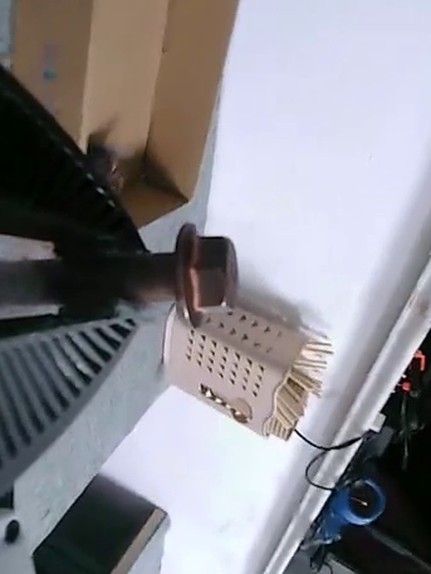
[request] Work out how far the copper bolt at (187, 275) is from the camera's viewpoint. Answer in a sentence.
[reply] The camera's distance to the copper bolt at (187, 275) comes out to 11.4 cm.
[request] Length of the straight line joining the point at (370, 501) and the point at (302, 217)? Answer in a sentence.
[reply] The straight-line distance between the point at (370, 501) and the point at (302, 217) is 62.4 cm.
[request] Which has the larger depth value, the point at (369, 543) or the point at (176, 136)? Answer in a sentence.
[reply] Of the point at (369, 543) and the point at (176, 136), the camera is farther from the point at (369, 543).
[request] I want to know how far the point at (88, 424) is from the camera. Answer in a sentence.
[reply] The camera sees the point at (88, 424) at a depth of 59.7 cm.
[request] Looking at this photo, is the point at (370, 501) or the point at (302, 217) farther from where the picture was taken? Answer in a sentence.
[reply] Of the point at (370, 501) and the point at (302, 217), the one sitting further away is the point at (370, 501).
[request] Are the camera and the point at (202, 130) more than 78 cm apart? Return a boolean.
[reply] False
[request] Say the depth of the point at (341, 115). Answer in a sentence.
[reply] From where the picture was taken, the point at (341, 115) is about 49.7 cm away.
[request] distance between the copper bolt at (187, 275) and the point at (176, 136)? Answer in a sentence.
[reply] The direct distance between the copper bolt at (187, 275) and the point at (176, 136) works out to 34.3 cm.
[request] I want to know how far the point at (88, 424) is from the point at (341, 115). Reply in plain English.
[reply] Straight-line distance, the point at (88, 424) to the point at (341, 115): 39.6 cm.
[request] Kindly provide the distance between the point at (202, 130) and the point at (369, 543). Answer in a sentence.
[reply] As the crow flies, the point at (202, 130) to the point at (369, 543) is 97.4 cm.
